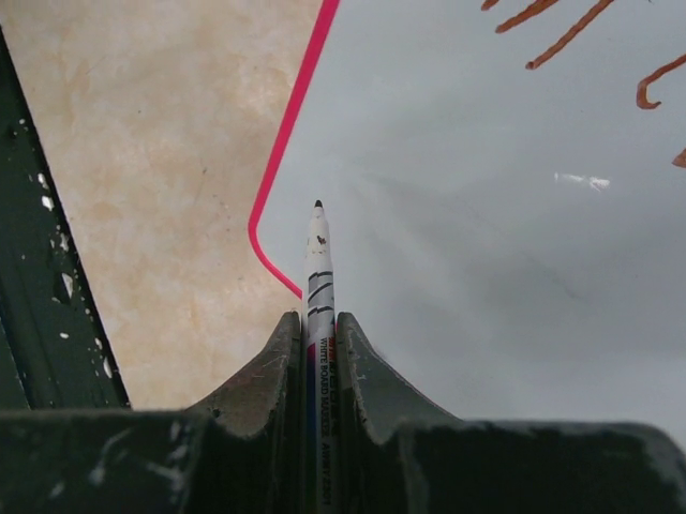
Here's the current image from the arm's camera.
Does the camera see the white marker located at (317,262) at a greater distance than the point at (181,212)? Write 1 for yes and 0 for no.
0
Distance of the point at (351,246) from the lens in m? Round it.
Depth: 0.23 m.
distance from camera to the point at (493,170) in m? Round it.
0.17 m, roughly.
Which is nearer to us in this shot, the point at (503,363) or the point at (592,211)?
It's the point at (592,211).
How much distance separates the camera from the point at (41,281) in m? Round it.
Close to 0.32 m.
If you stretched a string from the white marker located at (317,262) straight to the point at (493,170), how long would it be in m? Round it.
Looks like 0.07 m.
